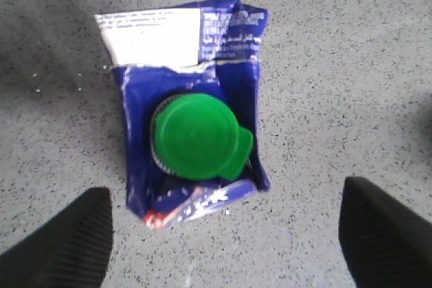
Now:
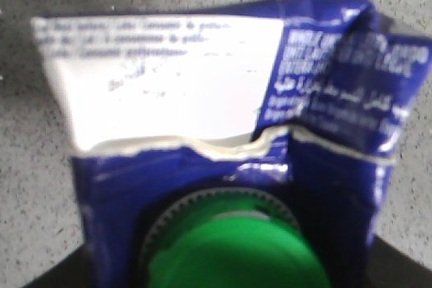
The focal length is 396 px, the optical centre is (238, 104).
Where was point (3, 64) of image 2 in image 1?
[40, 81]
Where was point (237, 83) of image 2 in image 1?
[194, 41]
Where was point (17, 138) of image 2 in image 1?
[49, 136]
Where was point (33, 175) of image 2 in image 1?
[60, 164]
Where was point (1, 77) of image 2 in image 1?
[38, 91]
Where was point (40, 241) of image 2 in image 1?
hidden
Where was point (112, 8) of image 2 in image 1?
hidden
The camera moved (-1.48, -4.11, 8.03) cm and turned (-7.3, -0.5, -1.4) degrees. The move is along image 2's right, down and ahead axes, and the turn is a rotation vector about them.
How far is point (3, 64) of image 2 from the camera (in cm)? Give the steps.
Match in image 1: (40, 81)
Lens distortion: small
Without the rotation = (40, 81) rotated by (7.3, 0.5, 1.4) degrees = (42, 25)
Shift in x = 42 − 3 = 39 px
Pixels from centre = 42 − 238 = -196 px
Depth = (focal length × move right − pixels from centre × move ahead) ÷ shift = (396 × (-1.48) − (-196) × 8.03) ÷ 39 = (-586.08 − (-1573.88)) ÷ 39 = 987.8 ÷ 39 = 25.3 cm
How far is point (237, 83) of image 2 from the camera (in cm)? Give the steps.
Match in image 1: (194, 41)
Lens distortion: small
Without the rotation = (194, 41) rotated by (7.3, 0.5, 1.4) degrees = (198, -13)
Shift in y = -13 − 83 = -96 px
Pixels from centre = -13 − 104 = -117 px
Depth = (focal length × move down − pixels from centre × move ahead) ÷ shift = (396 × (-4.11) − (-117) × 8.03) ÷ (-96) = (-1627.56 − (-939.51)) ÷ (-96) = -688.05 ÷ (-96) = 7.2 cm
